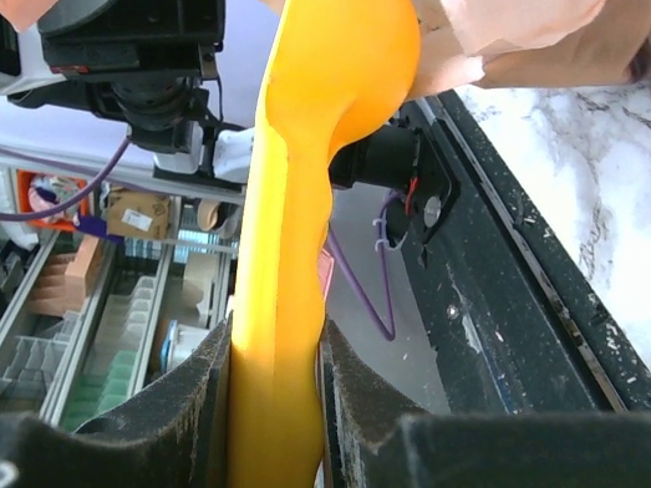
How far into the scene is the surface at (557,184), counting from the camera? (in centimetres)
30.9 cm

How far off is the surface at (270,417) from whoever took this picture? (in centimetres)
10.5 cm

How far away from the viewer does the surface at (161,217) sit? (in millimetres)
2382 mm

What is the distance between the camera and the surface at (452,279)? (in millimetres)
411 mm

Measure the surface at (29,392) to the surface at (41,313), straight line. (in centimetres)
44.7 cm

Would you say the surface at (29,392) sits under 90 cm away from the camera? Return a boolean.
false

